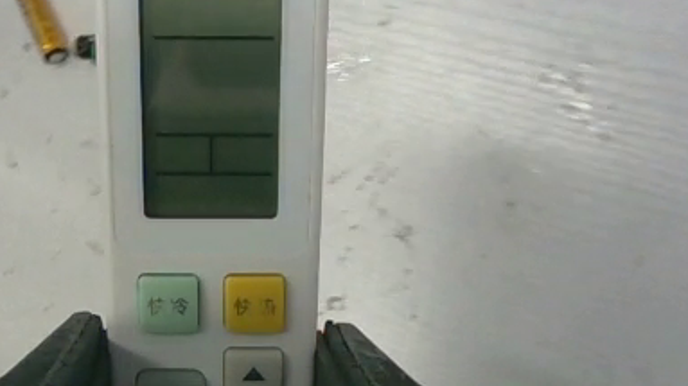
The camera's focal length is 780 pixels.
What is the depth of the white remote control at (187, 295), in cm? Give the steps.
Actual span: about 3.3 cm
Endpoints: (114, 295), (317, 295)
Span in the image = 317 - 114 = 203 px
Distance = focal length * actual span / span in the image = 780 * 3.3 / 203 = 12.7 cm
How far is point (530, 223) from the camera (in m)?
0.238
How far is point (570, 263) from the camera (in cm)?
23.3
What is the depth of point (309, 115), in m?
0.120
